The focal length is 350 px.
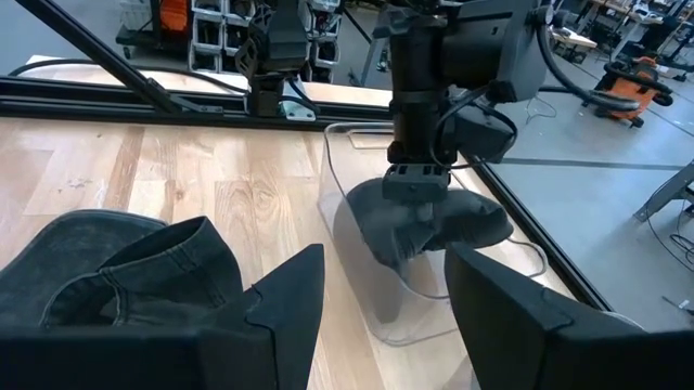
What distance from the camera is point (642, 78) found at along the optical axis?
339.2cm

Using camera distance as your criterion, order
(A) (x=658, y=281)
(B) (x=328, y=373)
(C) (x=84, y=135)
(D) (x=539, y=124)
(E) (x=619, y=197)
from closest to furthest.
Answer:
(B) (x=328, y=373) < (C) (x=84, y=135) < (A) (x=658, y=281) < (E) (x=619, y=197) < (D) (x=539, y=124)

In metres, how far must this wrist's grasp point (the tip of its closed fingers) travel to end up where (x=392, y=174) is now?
0.193

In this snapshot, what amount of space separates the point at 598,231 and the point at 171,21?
9.798ft

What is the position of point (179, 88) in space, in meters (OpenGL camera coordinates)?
(-0.284, 0.182, -0.582)

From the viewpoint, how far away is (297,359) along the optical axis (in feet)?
0.243

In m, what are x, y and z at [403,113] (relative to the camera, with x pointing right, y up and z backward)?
(0.049, 0.075, -0.313)

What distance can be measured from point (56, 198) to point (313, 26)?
197.6cm

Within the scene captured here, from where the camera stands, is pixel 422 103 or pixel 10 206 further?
pixel 10 206

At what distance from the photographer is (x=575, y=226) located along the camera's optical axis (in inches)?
83.70

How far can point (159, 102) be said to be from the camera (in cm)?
50.2

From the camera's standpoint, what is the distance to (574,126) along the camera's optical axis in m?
3.373

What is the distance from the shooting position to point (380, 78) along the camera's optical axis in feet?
9.630

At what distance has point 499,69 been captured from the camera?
24.8 cm

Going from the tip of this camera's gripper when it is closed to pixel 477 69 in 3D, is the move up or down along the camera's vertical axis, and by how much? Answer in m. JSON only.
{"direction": "up", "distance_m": 0.114}

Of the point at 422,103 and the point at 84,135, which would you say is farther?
the point at 84,135

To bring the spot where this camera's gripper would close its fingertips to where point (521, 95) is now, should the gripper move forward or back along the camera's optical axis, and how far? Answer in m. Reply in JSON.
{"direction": "forward", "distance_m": 0.147}

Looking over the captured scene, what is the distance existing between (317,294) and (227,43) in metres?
2.258

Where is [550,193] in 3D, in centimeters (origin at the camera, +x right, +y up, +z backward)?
(136.1, 2.2, -234.5)

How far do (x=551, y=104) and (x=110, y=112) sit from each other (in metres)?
4.124

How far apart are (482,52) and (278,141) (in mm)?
371

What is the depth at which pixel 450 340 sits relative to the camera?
368 mm

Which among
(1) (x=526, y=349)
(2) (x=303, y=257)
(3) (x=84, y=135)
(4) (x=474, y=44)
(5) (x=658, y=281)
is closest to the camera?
(1) (x=526, y=349)

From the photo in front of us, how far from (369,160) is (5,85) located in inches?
20.36

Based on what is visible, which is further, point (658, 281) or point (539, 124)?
point (539, 124)

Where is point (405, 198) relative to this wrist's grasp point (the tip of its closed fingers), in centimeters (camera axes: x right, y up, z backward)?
(3.7, 1.7, -18.6)

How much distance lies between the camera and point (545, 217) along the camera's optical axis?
6.989 feet
